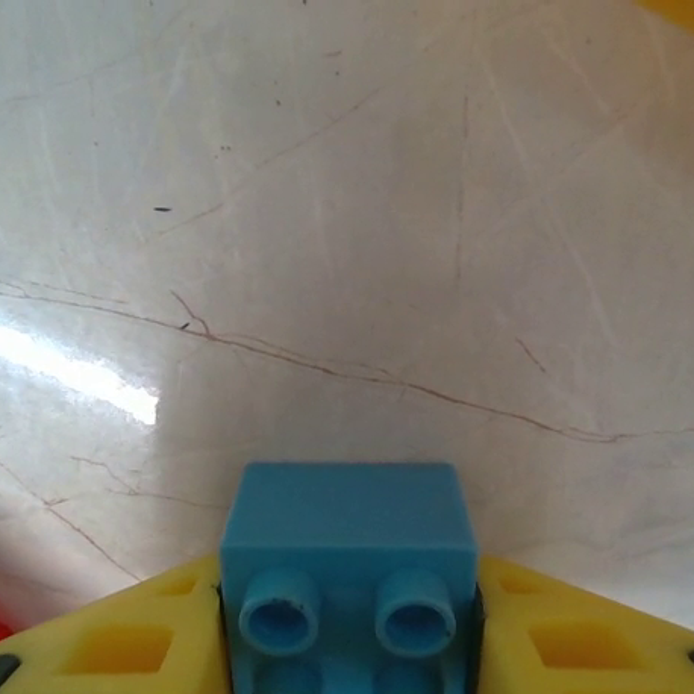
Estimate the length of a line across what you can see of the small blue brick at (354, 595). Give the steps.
Real size ≈ 3.1 cm
Endpoints: (223, 595), (475, 595)
Apparent size = 475 - 223 = 252 px
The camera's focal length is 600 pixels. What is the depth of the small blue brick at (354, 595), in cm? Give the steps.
Distance from the camera = focal length × real size / apparent size = 600 × 3.1 / 252 = 7.4 cm
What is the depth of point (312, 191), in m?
0.075
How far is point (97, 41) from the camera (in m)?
0.069
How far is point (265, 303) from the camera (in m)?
0.080
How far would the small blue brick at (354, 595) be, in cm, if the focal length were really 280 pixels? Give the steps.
Distance from the camera = focal length × real size / apparent size = 280 × 3.1 / 252 = 3.4 cm
